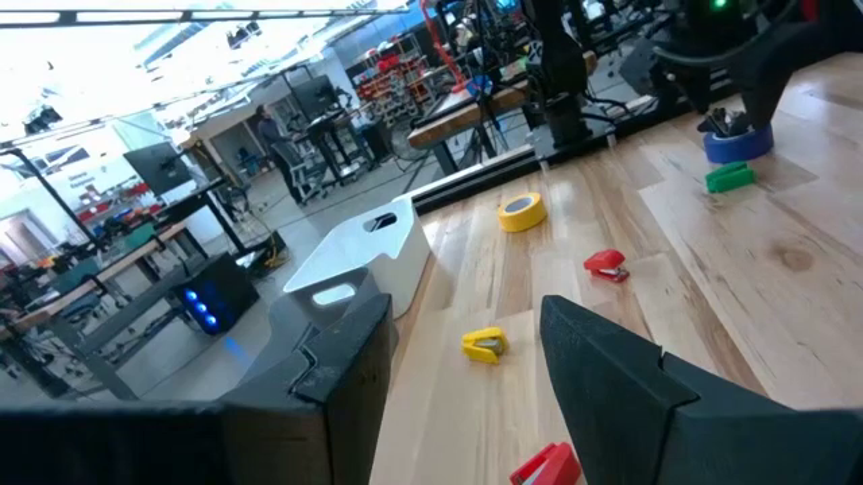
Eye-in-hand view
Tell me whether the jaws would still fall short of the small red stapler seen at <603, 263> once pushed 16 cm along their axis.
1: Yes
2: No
1

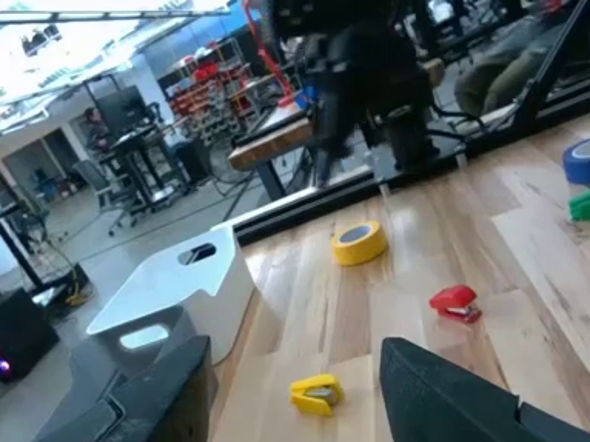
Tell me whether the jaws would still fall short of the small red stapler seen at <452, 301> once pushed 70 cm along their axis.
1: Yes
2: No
2

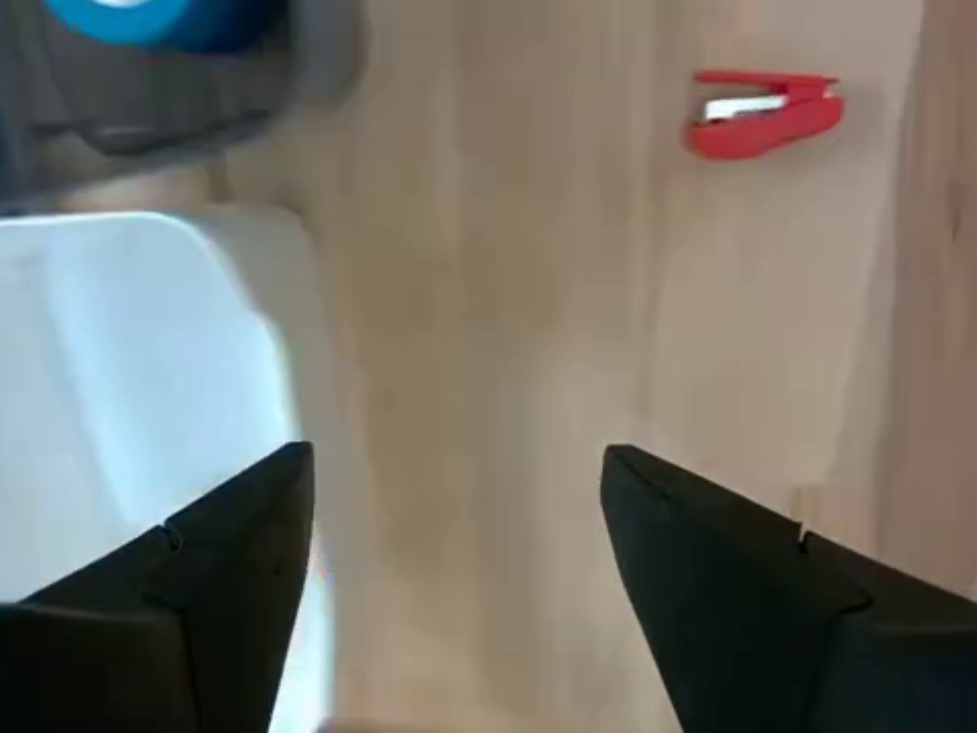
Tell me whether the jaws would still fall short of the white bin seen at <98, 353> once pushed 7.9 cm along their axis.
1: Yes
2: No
1

